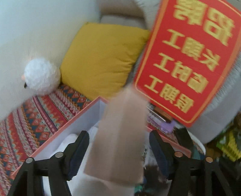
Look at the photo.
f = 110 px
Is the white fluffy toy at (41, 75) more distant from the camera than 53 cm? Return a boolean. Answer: False
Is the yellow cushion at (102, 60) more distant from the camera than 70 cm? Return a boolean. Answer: False
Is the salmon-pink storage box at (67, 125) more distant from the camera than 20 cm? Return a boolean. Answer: True
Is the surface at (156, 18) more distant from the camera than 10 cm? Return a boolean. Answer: True
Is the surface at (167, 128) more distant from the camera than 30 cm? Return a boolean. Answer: True
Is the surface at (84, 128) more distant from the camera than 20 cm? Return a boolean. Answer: True
